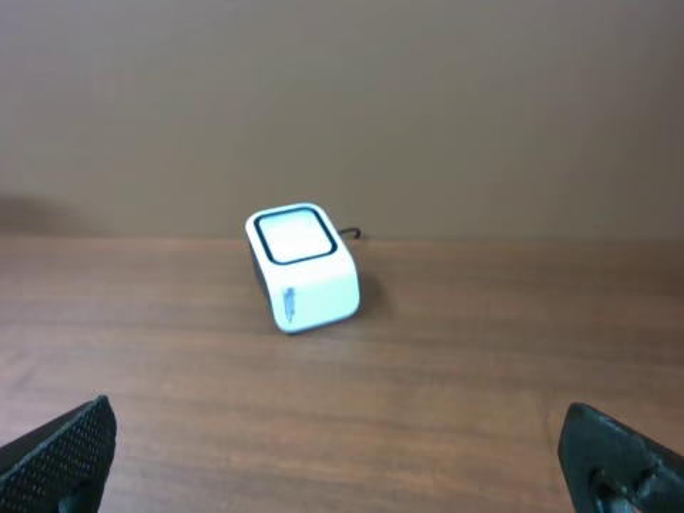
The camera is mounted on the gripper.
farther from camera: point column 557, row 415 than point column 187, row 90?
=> No
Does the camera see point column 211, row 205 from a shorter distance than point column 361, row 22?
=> No
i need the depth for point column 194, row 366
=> Around 0.417 m
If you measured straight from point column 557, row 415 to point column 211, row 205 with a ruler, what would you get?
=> Around 0.510 m
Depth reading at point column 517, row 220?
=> Around 0.592 m
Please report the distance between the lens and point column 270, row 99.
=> Around 0.576 m
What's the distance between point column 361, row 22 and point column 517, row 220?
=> Around 0.307 m
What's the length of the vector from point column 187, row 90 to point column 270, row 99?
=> Around 0.111 m
